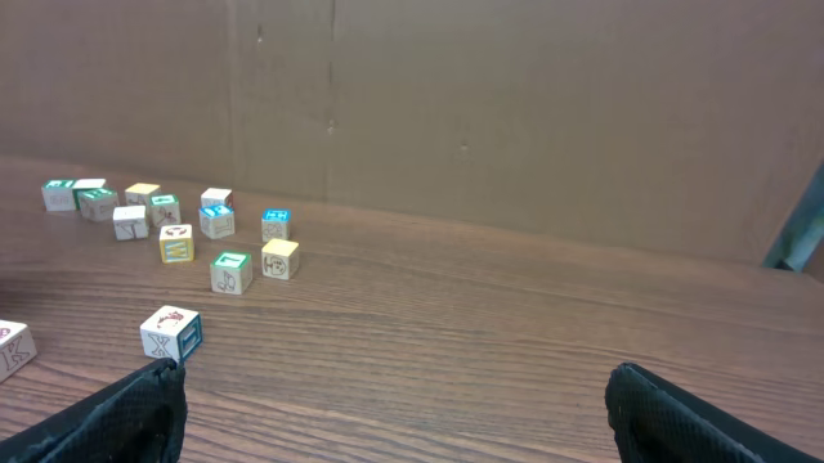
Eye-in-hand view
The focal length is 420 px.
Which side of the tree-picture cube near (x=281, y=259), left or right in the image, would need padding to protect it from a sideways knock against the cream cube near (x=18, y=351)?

Left

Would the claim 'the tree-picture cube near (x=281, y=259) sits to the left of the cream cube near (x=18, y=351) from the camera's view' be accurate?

No

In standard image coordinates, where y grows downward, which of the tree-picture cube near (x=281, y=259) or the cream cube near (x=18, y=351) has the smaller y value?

The tree-picture cube

